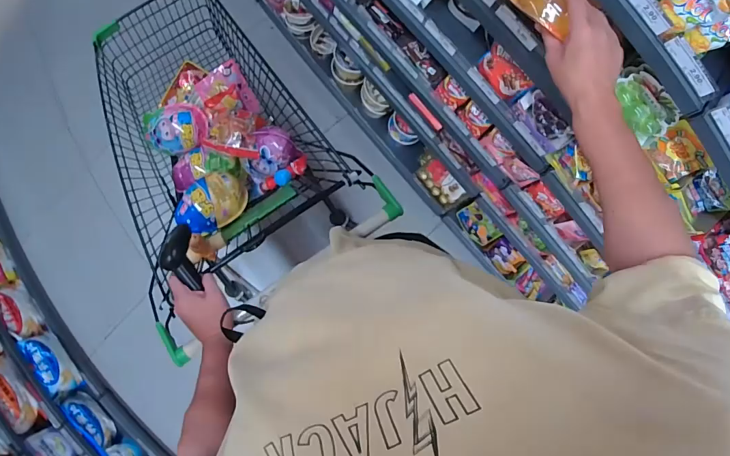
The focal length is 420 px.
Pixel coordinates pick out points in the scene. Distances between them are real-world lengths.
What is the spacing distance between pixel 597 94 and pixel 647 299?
10.13 inches

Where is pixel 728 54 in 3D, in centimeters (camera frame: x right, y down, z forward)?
(61.3, -29.2, 47.1)

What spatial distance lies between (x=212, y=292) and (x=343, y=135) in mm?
1222

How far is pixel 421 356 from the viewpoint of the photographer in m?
0.30

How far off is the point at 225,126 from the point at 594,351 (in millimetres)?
1014

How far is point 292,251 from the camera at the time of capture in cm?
158.1

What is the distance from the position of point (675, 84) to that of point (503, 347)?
0.51m

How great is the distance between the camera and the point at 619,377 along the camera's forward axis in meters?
0.21

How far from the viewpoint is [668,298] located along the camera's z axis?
1.001 ft

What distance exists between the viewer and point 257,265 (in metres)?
1.59

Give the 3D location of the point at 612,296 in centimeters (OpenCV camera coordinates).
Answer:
(22.9, 7.1, 34.4)

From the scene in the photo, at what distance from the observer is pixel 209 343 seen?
2.079ft

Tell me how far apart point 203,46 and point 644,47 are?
1249 millimetres

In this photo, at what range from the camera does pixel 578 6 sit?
419 mm

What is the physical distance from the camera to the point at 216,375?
1.895 ft

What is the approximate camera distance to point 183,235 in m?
0.70

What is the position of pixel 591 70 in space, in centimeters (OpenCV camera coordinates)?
(26.9, -19.0, 42.6)
